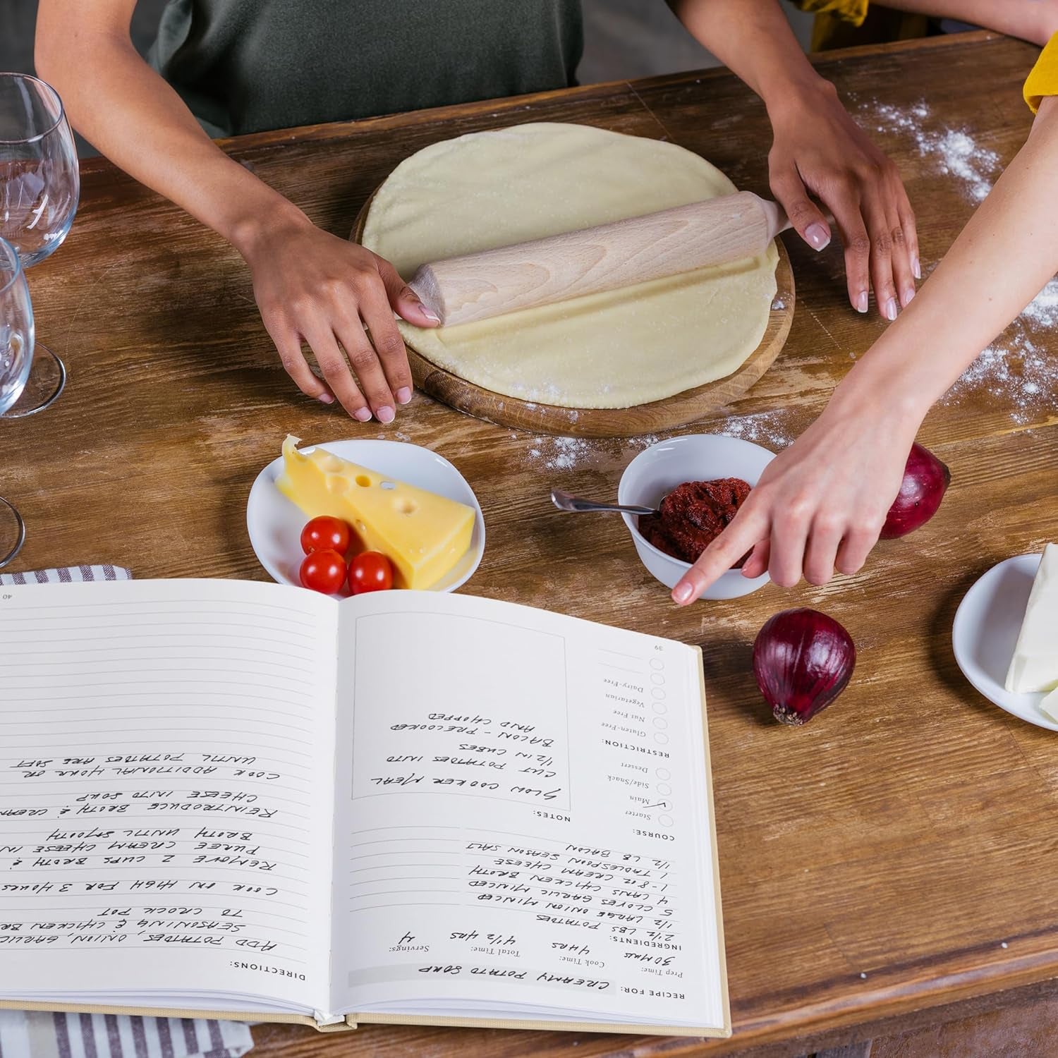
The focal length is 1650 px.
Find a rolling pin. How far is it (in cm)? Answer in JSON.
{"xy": [597, 258], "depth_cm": 111.0}
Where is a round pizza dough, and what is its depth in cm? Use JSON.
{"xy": [558, 202], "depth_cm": 120.6}
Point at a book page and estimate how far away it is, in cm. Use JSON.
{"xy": [520, 818], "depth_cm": 84.3}
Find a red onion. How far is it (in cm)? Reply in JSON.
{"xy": [802, 662], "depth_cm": 92.0}
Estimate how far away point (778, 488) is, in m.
0.917
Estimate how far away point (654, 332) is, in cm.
112.0
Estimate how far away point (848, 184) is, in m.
1.190
